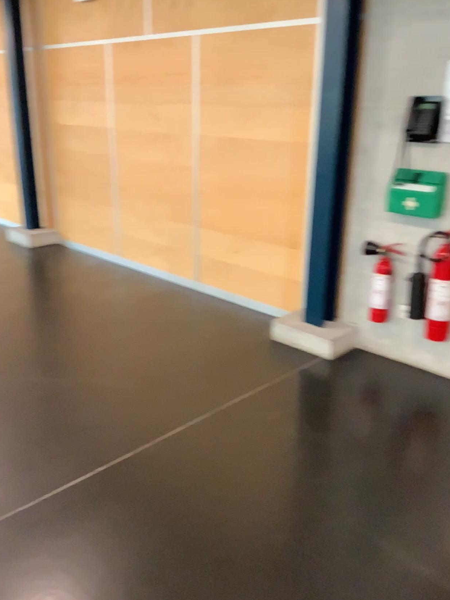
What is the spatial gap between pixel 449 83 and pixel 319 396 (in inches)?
73.1

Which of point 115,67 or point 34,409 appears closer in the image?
point 34,409

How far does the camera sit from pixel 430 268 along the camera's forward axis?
330 cm

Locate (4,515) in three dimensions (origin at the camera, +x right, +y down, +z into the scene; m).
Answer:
(-0.89, 0.87, 2.29)

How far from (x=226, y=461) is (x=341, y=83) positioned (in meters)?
2.30

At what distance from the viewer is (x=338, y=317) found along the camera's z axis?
3.92 m

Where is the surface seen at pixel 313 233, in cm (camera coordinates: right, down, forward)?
(58, -43, 373)

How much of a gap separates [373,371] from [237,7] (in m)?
2.64

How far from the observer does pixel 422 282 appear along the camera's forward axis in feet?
11.6

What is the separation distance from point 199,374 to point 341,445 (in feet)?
3.40

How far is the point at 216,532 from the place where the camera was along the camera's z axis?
2.24 meters

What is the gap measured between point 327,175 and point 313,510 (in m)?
2.08

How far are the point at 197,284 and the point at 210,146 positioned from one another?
116 centimetres

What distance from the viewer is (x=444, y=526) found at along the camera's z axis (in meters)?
2.29

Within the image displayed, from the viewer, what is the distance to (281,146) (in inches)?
162

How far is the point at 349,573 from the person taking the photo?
6.75 feet

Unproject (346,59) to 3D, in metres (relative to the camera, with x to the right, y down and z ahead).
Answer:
(0.72, -1.44, 3.45)

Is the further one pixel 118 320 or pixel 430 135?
pixel 118 320

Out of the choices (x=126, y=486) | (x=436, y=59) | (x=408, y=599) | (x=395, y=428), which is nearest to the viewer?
(x=408, y=599)

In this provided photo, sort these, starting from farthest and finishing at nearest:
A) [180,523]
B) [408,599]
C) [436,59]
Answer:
[436,59] > [180,523] > [408,599]

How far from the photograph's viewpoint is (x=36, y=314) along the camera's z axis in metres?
4.41

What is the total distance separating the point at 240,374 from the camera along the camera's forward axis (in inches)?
139

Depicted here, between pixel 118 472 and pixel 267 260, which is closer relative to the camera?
pixel 118 472
